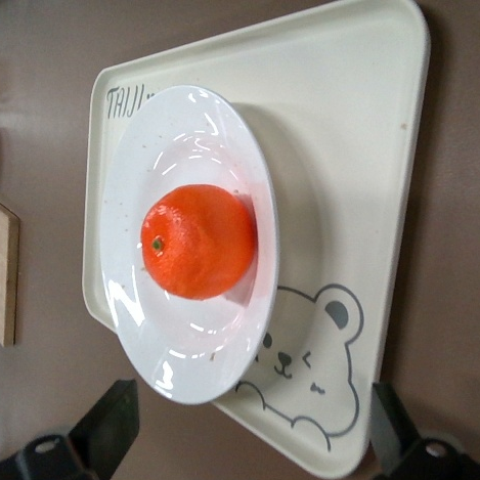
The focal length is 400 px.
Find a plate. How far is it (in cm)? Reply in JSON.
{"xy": [184, 358], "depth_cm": 29.5}
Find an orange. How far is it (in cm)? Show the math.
Position in the image: (201, 241)
Opposite edges: (199, 184), (199, 300)
Span in pixels = 300 - 184 = 116 px
True span ~ 6.9 cm
Depth = focal length * true span / span in pixels = 400 * 6.9 / 116 = 23.8 cm
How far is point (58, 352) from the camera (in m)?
0.549
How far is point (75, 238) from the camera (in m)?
0.497
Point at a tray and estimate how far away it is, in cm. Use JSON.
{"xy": [363, 154], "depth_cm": 21.1}
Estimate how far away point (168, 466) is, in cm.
36.1
